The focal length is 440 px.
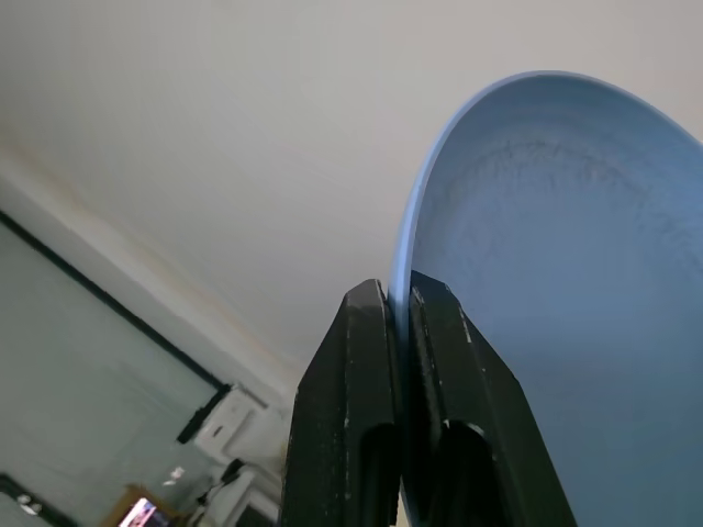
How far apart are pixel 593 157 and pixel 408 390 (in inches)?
5.48

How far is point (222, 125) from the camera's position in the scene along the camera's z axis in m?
0.863

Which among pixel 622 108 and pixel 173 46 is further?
pixel 173 46

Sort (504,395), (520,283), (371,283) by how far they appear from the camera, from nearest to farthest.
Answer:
1. (504,395)
2. (371,283)
3. (520,283)

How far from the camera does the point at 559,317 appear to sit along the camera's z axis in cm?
13.9

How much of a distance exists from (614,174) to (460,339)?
0.141 metres

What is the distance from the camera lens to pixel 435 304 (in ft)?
0.252

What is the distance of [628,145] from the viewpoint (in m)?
0.169

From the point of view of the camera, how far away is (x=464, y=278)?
0.407 feet

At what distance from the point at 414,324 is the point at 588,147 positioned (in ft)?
0.430

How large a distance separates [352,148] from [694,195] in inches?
25.83

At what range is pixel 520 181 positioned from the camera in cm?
14.4

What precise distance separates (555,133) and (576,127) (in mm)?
10

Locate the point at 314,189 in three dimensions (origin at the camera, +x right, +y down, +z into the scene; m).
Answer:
(-0.062, -0.148, 0.868)

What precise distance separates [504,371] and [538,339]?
7.4cm

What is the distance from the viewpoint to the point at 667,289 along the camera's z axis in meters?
0.171

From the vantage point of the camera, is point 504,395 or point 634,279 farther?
point 634,279

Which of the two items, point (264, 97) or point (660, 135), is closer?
point (660, 135)

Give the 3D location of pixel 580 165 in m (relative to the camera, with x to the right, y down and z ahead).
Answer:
(0.088, -0.037, 0.162)

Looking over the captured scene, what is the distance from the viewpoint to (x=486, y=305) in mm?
128

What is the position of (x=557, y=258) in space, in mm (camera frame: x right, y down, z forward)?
(72, -2, 147)

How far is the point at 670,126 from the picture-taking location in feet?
0.551

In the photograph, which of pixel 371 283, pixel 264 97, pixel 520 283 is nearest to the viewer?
pixel 371 283
